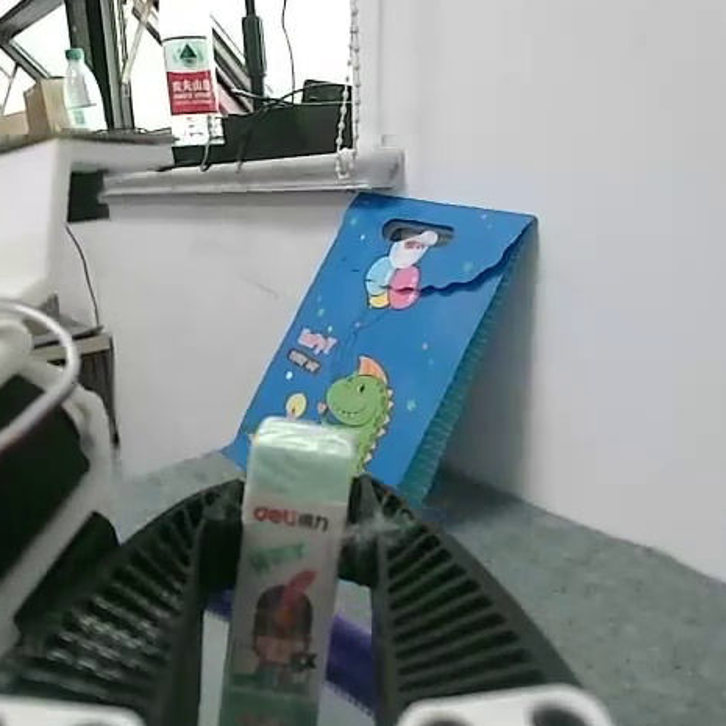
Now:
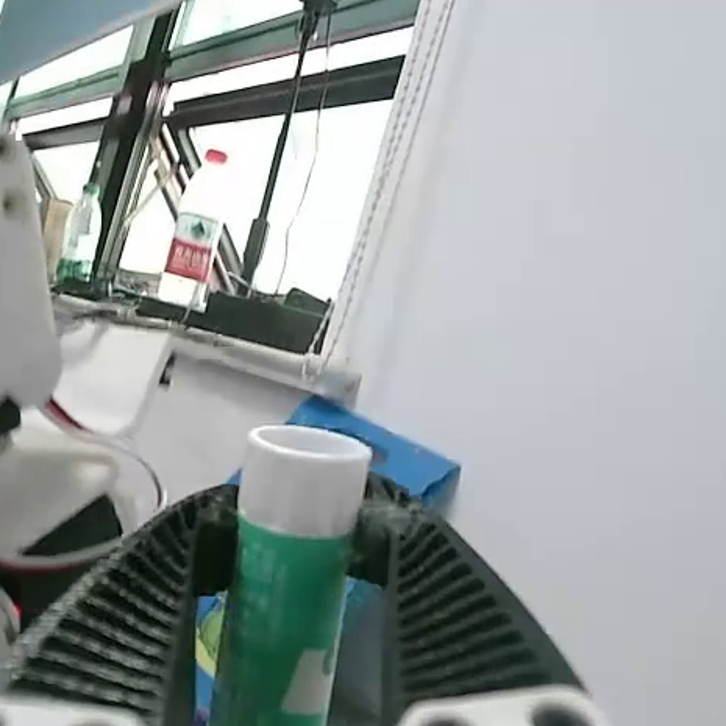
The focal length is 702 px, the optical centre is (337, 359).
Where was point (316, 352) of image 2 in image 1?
[346, 144]
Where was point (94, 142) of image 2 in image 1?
[61, 5]
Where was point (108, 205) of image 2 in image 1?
[99, 66]
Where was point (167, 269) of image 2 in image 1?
[173, 111]
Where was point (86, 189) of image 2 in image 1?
[69, 56]
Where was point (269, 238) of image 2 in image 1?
[265, 34]
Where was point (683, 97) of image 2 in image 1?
out of view
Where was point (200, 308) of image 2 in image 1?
[219, 140]
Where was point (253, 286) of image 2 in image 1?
[266, 95]
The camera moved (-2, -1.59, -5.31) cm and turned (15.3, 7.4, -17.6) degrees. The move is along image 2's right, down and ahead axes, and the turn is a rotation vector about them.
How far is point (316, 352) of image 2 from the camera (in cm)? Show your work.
Same point in image 1: (346, 144)
Lens distortion: small
Corrected for the turn = (346, 144) rotated by (-15.3, -7.4, 17.6) degrees = (292, 334)
Parallax in x = 292 − 316 = -24 px
Pixels from centre = 292 − 337 = -45 px
Depth = (focal length × move right − pixels from centre × move ahead) / parallax = (702 × (-2) − (-45) × (-5.31)) / (-24) = (-1404 − 238.95) / (-24) = -1642.95 / (-24) = 68.5 cm
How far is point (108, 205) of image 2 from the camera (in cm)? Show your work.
Same point in image 1: (99, 66)
Lens distortion: small
Corrected for the turn = (99, 66) rotated by (-15.3, -7.4, 17.6) degrees = (89, 190)
Parallax in x = 89 − 108 = -19 px
Pixels from centre = 89 − 337 = -248 px
Depth = (focal length × move right − pixels from centre × move ahead) / parallax = (702 × (-2) − (-248) × (-5.31)) / (-19) = (-1404 − 1316.88) / (-19) = -2720.88 / (-19) = 143.2 cm
